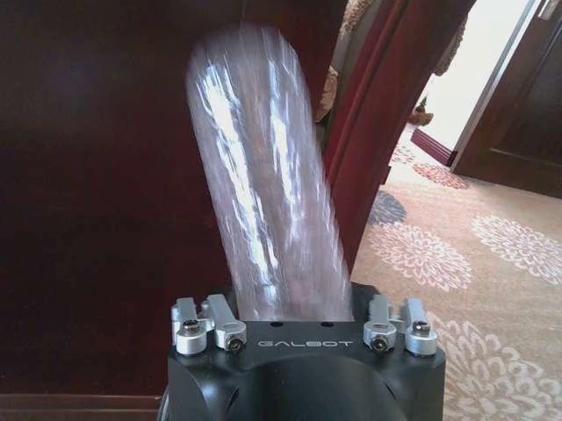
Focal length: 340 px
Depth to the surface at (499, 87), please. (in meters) 1.621 meters
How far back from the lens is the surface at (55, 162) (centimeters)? 68.5 centimeters
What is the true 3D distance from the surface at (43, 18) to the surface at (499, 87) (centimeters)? 181.2 centimeters
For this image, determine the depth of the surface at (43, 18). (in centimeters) 57.2 centimeters
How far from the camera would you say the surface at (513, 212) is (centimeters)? 153.4 centimeters
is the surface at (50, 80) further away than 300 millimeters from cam yes
